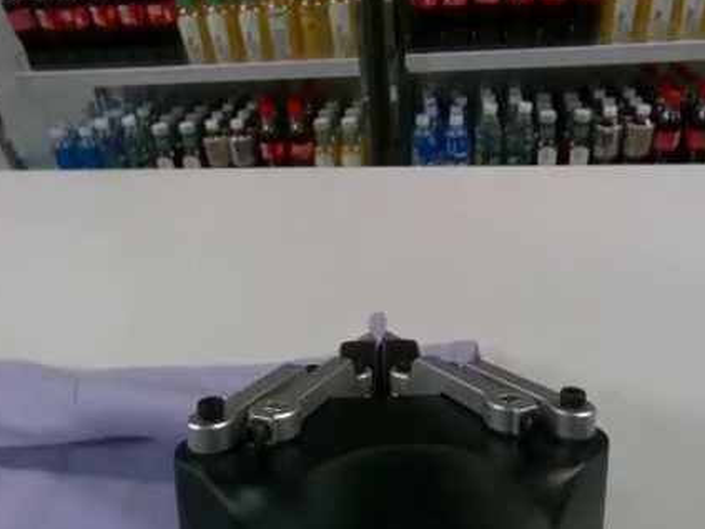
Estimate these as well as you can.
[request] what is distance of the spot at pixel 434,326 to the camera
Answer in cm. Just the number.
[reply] 35.2
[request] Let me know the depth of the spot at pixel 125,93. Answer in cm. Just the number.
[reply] 166.8
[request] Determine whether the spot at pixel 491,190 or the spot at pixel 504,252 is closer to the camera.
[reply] spot at pixel 504,252
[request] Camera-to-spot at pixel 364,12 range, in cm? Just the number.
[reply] 113.8
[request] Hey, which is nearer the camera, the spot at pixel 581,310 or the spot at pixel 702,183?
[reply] spot at pixel 581,310
